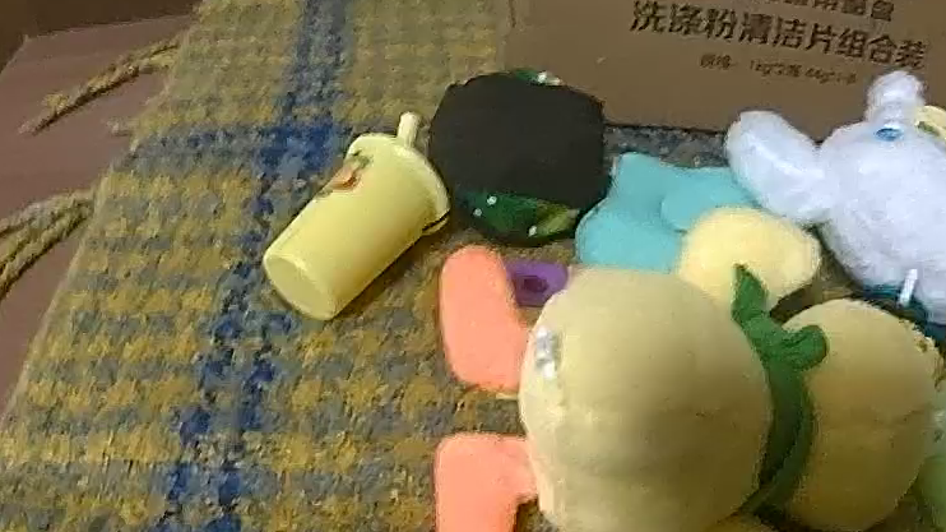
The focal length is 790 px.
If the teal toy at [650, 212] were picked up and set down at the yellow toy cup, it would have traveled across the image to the left.
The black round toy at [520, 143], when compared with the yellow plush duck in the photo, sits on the left.
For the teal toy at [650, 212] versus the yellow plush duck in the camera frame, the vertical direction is up.
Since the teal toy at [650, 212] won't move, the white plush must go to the left in the image to meet it.
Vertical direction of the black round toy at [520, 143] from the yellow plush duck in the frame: up
